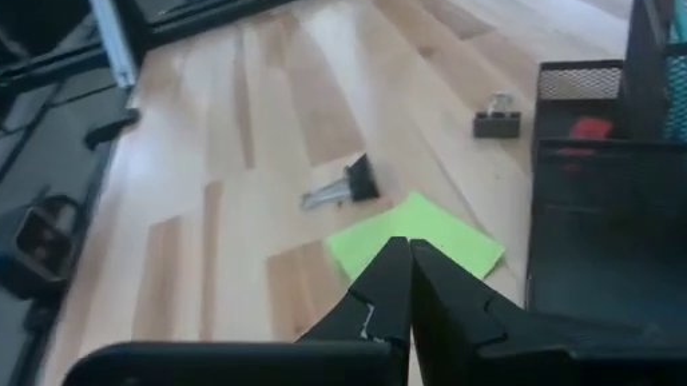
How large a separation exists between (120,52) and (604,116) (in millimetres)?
563

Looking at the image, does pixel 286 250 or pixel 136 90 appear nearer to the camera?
pixel 286 250

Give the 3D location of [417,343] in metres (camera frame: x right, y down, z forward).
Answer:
(0.016, 0.031, 0.090)

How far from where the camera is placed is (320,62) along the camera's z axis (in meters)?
0.47

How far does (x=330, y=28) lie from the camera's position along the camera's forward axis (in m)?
0.53

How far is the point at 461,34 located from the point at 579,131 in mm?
200

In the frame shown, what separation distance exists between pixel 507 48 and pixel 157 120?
0.36 metres

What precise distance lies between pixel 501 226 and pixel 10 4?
420.3cm

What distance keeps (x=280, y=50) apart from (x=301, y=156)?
0.736ft

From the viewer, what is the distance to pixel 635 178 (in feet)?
0.70

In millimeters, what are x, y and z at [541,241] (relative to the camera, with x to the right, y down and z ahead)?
(111, 27, 236)

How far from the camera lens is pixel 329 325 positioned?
0.06 meters

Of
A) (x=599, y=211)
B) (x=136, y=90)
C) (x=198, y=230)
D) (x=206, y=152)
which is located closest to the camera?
(x=599, y=211)

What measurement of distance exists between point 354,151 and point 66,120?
404mm

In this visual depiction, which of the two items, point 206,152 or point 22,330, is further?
point 206,152

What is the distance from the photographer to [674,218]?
0.722 ft

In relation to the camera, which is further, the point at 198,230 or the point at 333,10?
the point at 333,10

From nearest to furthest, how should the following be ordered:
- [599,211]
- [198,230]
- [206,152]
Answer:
[599,211] < [198,230] < [206,152]

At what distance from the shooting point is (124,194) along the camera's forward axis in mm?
384

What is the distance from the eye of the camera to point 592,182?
22.4cm

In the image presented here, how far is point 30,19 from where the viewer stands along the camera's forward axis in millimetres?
3402

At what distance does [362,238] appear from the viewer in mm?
259

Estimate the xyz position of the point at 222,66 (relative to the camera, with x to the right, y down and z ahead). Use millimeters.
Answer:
(-147, -155, 534)
